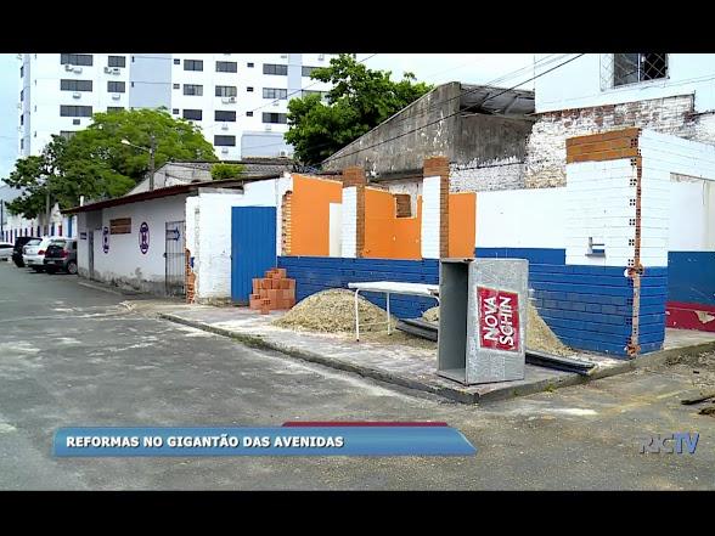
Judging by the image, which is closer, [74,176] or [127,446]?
[127,446]

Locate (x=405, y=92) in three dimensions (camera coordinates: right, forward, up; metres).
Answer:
(2.16, 29.64, 7.85)

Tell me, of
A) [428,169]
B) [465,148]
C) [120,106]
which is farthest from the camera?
[120,106]

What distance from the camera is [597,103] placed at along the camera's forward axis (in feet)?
50.7

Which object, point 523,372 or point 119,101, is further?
point 119,101

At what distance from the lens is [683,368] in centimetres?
872

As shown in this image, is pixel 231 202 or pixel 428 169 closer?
pixel 428 169

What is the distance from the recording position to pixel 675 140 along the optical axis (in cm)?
935

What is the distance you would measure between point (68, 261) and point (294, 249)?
19361 millimetres

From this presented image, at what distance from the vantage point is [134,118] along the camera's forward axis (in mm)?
43091

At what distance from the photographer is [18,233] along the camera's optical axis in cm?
6124

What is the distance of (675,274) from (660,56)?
5705 millimetres

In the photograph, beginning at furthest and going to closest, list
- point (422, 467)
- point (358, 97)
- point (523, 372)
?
point (358, 97)
point (523, 372)
point (422, 467)

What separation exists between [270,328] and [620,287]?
6060mm

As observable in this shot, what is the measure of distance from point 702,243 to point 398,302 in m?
5.53

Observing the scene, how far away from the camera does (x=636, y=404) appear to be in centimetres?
696

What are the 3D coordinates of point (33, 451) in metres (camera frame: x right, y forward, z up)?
(-2.54, 5.21, -1.44)

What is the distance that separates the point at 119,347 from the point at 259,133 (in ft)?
182

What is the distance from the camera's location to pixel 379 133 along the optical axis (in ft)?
74.2

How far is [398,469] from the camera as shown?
16.1 feet

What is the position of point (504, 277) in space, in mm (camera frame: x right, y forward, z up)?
(1682, 7551, -112)

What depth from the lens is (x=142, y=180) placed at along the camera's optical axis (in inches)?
1581

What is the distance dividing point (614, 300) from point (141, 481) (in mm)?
6587
